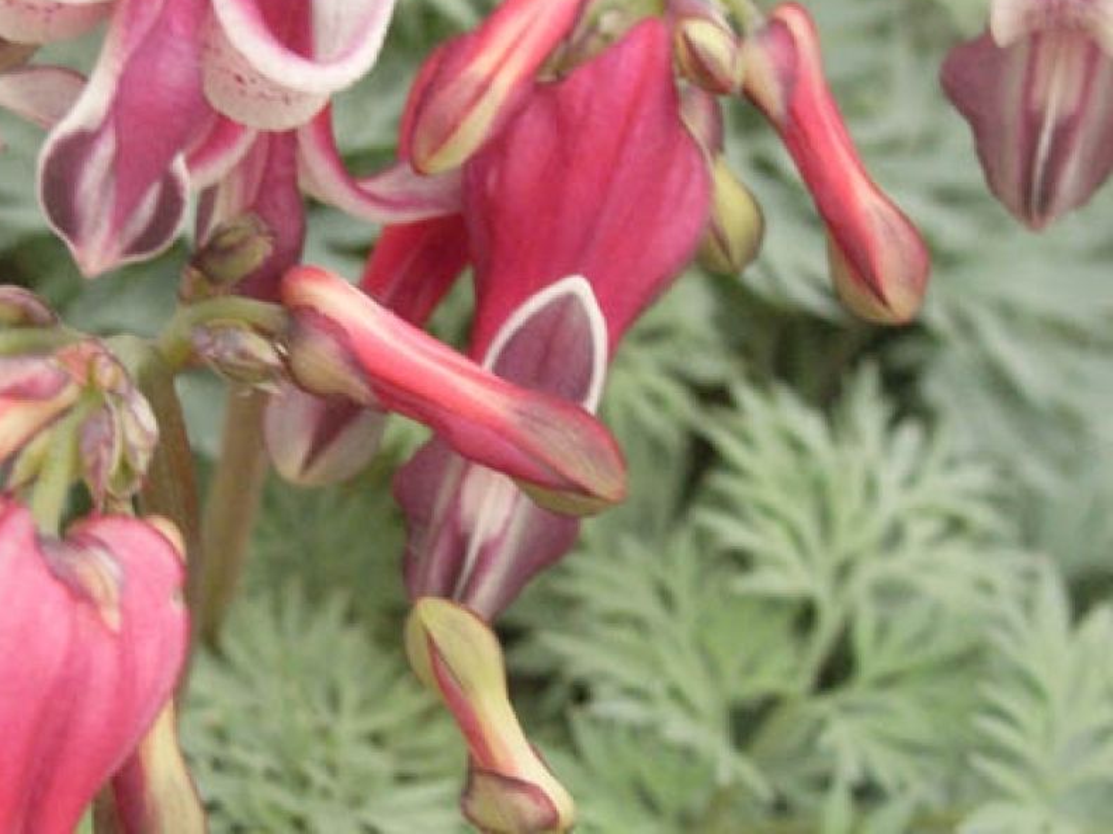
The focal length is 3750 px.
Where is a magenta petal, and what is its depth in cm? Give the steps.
Position in the image: (489, 503)
Endpoints: (446, 596), (581, 280)
Size in the image = √((581 - 446)² + (596 - 280)²) = 344 px
Real size ≈ 1.3 cm
Depth = focal length × real size / size in the image = 3750 × 1.3 / 344 = 14.2 cm
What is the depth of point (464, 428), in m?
0.129
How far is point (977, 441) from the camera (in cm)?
20.6
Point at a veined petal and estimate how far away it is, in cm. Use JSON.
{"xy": [132, 128], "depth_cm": 12.4}
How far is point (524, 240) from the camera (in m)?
0.142
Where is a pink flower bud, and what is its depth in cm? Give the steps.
Position in the image: (447, 396)
Endpoints: (283, 295), (623, 493)
Size in the image = √((623 - 283)² + (493 - 295)²) = 393 px
Real size ≈ 1.4 cm
Depth = focal length × real size / size in the image = 3750 × 1.4 / 393 = 13.4 cm
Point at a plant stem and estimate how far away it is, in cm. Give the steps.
Position in the image: (229, 508)
Endpoints: (210, 643), (250, 393)
Size in the image = √((250 - 210)² + (643 - 393)²) = 253 px
Real size ≈ 1.1 cm
Depth = focal length × real size / size in the image = 3750 × 1.1 / 253 = 16.3 cm
